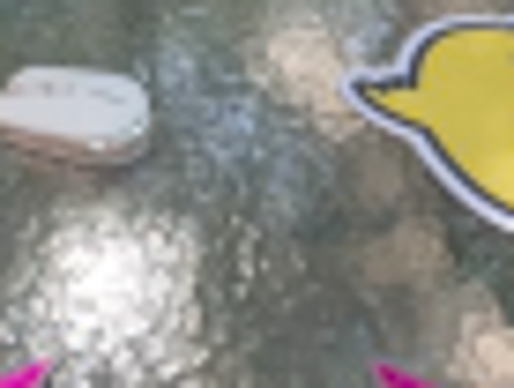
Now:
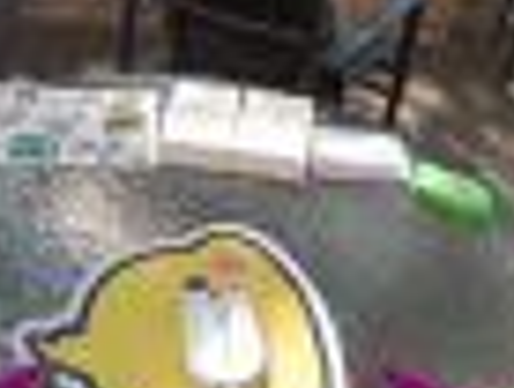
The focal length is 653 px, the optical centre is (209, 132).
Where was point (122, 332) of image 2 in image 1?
[455, 92]
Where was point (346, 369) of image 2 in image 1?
out of view
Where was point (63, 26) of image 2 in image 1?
out of view
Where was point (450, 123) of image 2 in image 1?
out of view
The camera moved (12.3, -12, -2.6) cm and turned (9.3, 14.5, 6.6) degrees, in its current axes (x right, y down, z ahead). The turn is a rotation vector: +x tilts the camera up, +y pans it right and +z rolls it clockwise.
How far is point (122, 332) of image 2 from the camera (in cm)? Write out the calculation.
In image 1: (455, 92)
Lens distortion: too large to triangulate
Depth ≈ 47.9 cm
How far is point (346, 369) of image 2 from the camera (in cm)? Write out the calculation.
In image 1: out of view, so can't triangulate
Depth ≈ 46.6 cm
